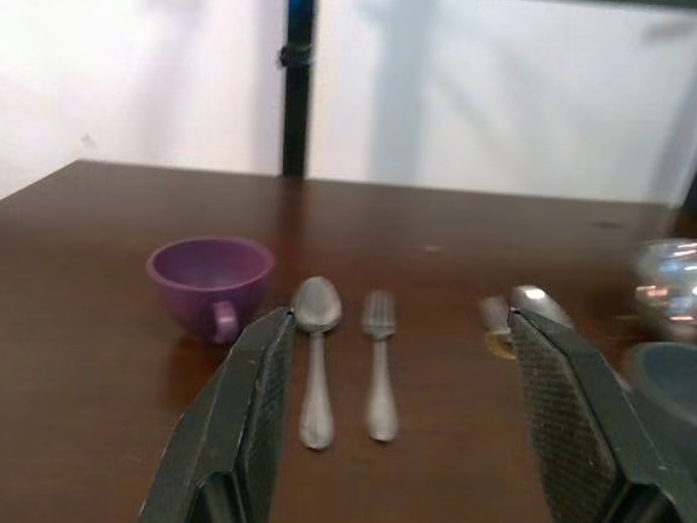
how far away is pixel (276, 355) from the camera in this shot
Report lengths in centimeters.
Maybe 8.9 cm.
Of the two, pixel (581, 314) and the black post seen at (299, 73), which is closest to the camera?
Pixel (581, 314).
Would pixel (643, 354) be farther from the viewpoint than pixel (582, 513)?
yes
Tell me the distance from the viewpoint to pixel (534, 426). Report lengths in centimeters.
It's roughly 9.6 cm from the lens.
